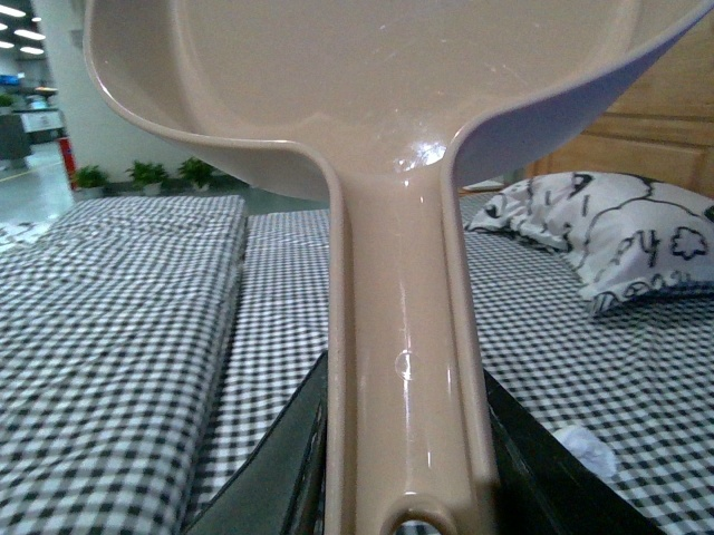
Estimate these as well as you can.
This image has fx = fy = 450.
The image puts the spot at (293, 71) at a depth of 0.189m.
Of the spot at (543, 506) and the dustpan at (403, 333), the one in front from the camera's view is the spot at (543, 506).
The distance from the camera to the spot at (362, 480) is 0.075m.
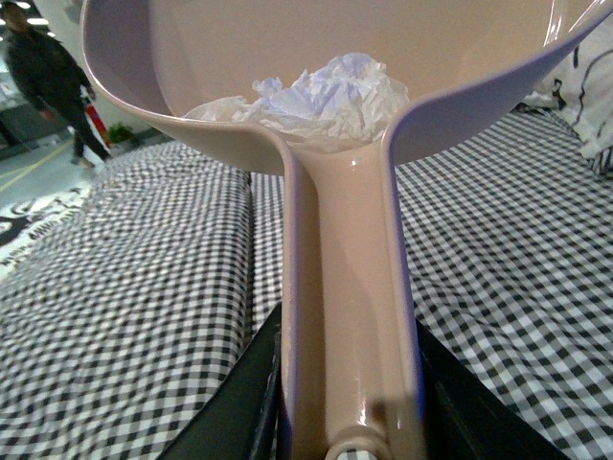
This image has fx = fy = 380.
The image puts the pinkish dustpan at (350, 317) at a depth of 0.091m.
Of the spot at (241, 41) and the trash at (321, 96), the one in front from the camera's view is the trash at (321, 96).
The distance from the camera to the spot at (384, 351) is 0.081m.
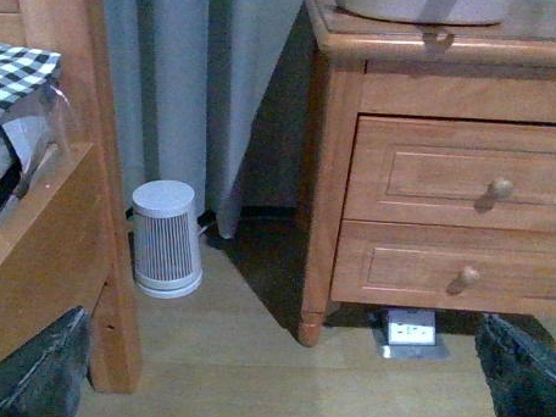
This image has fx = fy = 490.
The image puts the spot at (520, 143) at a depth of 0.618m.
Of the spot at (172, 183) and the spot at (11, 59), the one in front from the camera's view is the spot at (11, 59).
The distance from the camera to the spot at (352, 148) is 0.626m.
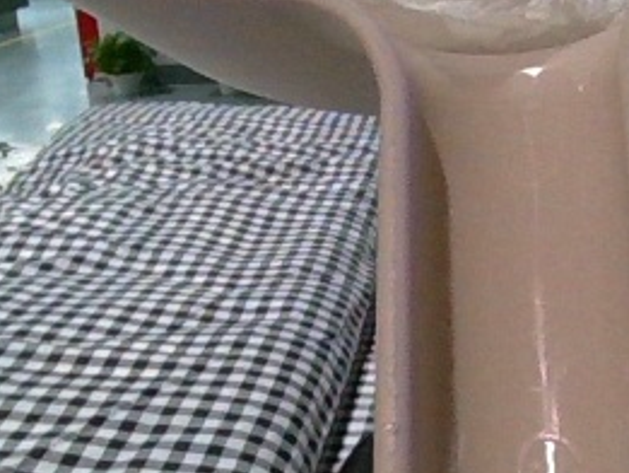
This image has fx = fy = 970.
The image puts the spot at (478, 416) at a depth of 0.089m.
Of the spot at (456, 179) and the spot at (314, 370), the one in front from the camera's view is the spot at (456, 179).
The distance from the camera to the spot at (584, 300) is 0.091m.
